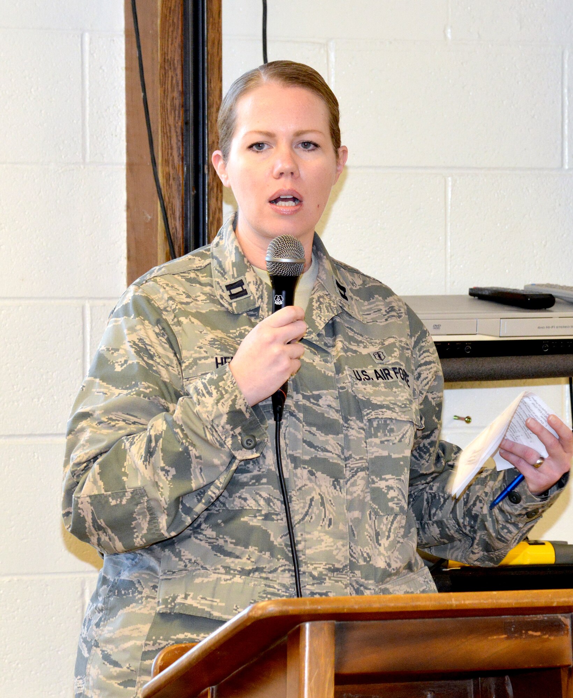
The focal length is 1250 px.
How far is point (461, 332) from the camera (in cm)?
194.1
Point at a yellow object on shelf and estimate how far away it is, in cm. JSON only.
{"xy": [523, 554], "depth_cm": 196.5}
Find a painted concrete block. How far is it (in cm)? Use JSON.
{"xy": [448, 104], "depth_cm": 219.9}
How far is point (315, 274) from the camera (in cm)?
170.8
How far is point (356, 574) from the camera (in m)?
1.512
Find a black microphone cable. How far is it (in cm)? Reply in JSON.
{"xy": [285, 503], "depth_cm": 146.8}
